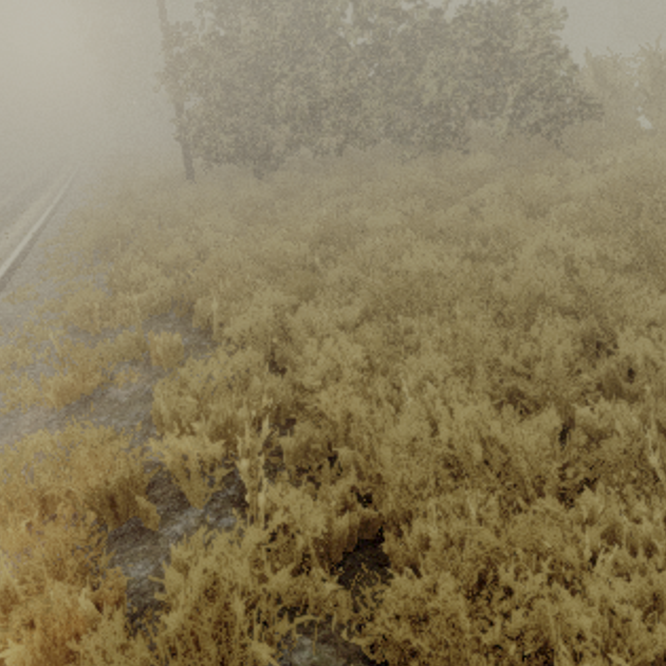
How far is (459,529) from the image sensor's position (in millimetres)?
4164

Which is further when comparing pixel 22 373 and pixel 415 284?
pixel 22 373

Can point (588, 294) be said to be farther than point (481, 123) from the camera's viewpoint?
No

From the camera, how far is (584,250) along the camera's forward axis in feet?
24.3

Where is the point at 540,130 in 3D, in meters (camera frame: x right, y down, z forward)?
(4.12, -4.20, 14.15)

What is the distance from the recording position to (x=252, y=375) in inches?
259

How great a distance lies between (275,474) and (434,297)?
282cm

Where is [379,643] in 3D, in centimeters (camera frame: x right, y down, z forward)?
(17, 142, 363)

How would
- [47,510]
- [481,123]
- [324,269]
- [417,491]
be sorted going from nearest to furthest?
[417,491], [47,510], [324,269], [481,123]

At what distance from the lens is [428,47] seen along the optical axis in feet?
49.7

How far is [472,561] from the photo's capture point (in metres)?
3.96

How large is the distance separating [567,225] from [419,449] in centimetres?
445

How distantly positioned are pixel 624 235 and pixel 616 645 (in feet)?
16.4

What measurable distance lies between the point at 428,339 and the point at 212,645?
352 cm

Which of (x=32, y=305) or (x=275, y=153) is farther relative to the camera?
(x=275, y=153)

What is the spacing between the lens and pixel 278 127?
17.4 metres

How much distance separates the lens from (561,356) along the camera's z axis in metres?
5.55

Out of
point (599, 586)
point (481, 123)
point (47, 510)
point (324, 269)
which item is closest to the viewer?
point (599, 586)

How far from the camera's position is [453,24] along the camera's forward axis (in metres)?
14.6

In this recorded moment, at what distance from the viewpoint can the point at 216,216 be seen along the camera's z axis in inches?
529

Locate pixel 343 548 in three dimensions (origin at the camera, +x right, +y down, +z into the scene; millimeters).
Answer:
(17, 1234, 4433)

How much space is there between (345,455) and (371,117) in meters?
12.0
